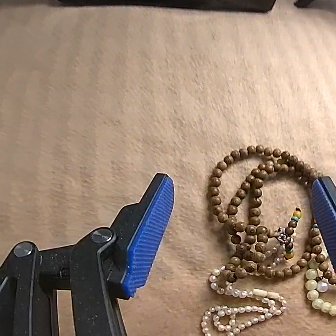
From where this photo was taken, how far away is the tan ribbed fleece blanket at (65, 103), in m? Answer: 0.204
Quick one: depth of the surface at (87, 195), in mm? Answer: 183
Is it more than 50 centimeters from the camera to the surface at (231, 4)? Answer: No.
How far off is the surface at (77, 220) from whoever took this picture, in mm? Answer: 177
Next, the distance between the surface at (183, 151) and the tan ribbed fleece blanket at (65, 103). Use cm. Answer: 9.7
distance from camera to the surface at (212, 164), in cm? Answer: 19.5
